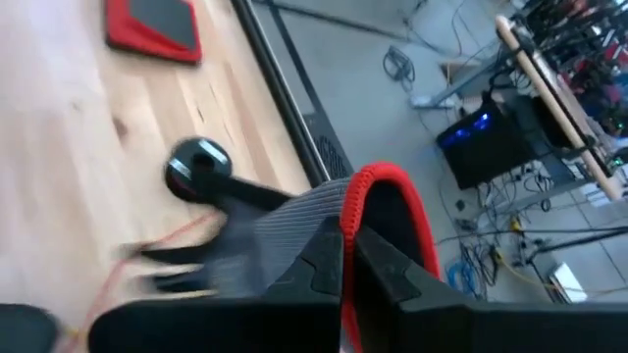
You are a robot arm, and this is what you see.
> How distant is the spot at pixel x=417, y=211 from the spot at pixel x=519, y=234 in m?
2.92 m.
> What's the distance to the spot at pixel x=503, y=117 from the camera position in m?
2.10 m.
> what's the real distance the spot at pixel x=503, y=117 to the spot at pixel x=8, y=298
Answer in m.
2.43 m.
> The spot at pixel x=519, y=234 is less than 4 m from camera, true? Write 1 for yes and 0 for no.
1
